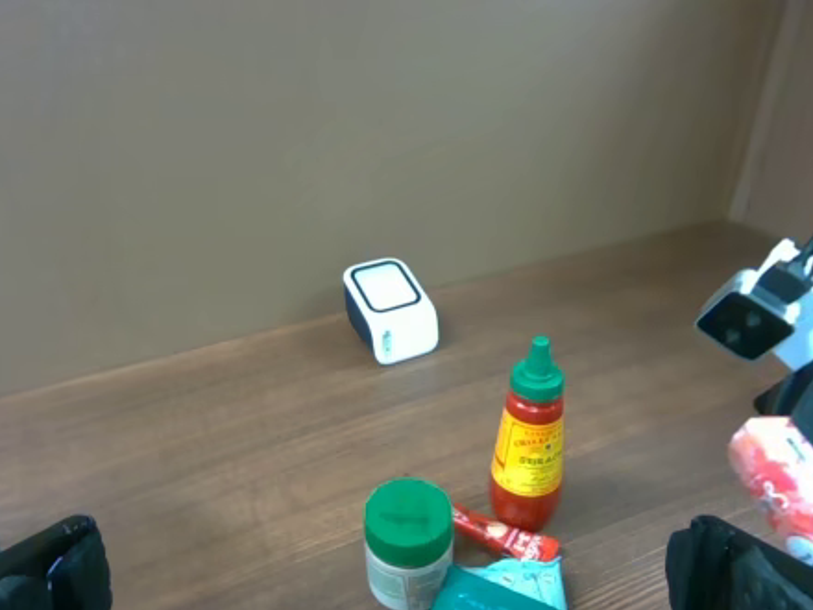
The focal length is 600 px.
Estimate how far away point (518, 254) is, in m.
0.95
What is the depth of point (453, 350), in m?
0.76
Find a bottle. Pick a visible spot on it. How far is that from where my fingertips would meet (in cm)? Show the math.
Where the fingertips would meet: pixel (390, 547), depth ≈ 9.5 cm
Bottle: pixel (529, 450), depth ≈ 47.1 cm
Ahead = object depth − fingertip depth = 47.1 − 9.5 = 37.6 cm
Right of the fingertips ≈ 10.5 cm
Down from the fingertips ≈ 5.7 cm
Straight-line distance = √(ahead² + right² + down²) = √(37.6² + 10.5² + 5.7²) = 39.5 cm
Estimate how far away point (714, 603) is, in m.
0.09
